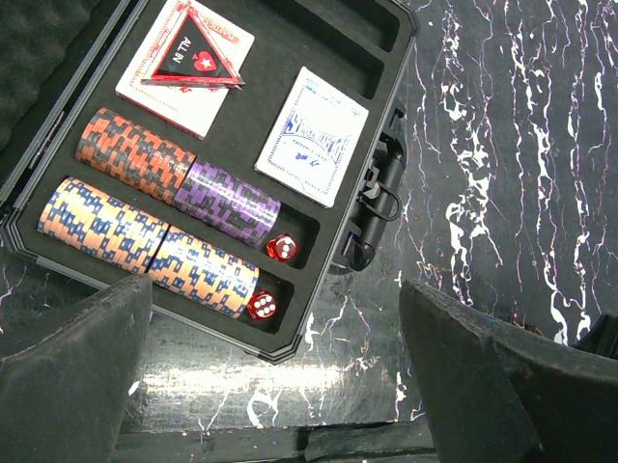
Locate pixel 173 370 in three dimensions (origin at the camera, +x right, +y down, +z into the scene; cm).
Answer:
(-10.5, 10.8, 31.4)

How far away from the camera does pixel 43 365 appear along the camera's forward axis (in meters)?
0.079

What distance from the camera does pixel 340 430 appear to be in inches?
14.48

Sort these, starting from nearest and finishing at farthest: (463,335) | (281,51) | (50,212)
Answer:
(463,335)
(50,212)
(281,51)

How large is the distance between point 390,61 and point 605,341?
11.78 inches

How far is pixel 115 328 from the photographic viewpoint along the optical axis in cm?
11.4

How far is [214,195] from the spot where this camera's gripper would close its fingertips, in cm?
14.1

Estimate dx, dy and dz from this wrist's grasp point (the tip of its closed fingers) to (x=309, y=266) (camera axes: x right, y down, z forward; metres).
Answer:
(0.013, 0.007, 0.166)

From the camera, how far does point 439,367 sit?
0.115 metres

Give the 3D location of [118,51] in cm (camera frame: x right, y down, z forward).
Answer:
(-12.9, -12.2, 27.4)

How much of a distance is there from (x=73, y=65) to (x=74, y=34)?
0.022m

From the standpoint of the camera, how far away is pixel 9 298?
0.275 m

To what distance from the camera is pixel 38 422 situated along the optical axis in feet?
0.253

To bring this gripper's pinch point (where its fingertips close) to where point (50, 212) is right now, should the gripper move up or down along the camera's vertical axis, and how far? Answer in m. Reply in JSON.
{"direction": "up", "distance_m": 0.030}

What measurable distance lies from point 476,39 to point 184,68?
36.4cm

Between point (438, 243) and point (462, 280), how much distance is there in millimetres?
46

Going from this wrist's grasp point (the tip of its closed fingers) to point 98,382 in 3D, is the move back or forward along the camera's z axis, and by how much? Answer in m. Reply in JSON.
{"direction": "back", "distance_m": 0.045}

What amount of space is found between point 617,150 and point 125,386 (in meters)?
0.660

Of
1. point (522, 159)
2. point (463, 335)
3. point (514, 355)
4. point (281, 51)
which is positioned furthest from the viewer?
point (522, 159)

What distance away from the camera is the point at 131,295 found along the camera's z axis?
0.127 m

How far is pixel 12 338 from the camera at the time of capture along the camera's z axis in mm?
84

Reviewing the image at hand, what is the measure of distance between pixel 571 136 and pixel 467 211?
202 millimetres

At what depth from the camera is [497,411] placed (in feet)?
0.282

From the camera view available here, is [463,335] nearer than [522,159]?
Yes

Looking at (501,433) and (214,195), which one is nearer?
(501,433)

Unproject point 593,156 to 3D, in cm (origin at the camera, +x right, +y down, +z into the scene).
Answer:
(35.9, -9.5, 55.0)
